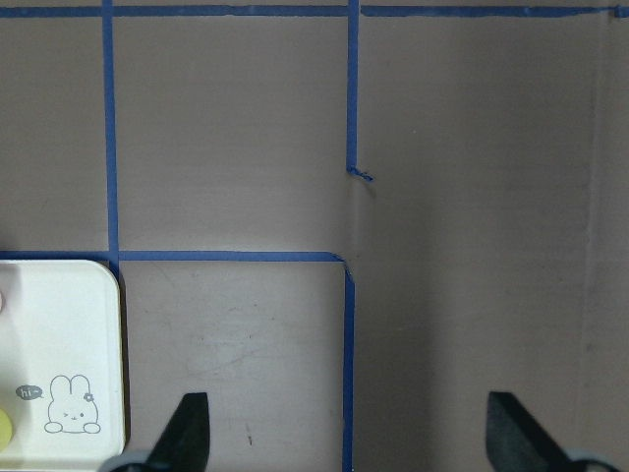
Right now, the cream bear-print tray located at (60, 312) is 16.2 in from the gripper tips.
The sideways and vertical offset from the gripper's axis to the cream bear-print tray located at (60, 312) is 10.9 in to the left and 2.0 in down.
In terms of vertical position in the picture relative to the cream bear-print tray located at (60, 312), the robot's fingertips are further down.
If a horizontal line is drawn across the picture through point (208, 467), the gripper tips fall above it.
